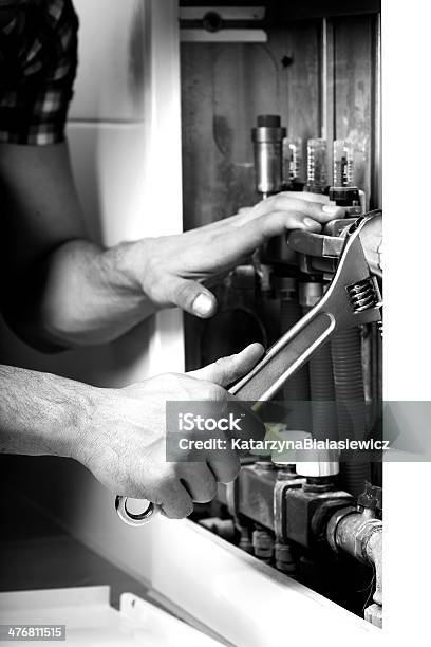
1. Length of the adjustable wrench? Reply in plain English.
The longest visible dimension of the adjustable wrench is 0.3m.
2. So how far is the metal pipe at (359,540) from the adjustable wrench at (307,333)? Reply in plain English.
A string stretched from the metal pipe at (359,540) to the adjustable wrench at (307,333) would measure 0.2m.
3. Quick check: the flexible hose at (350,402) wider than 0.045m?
No.
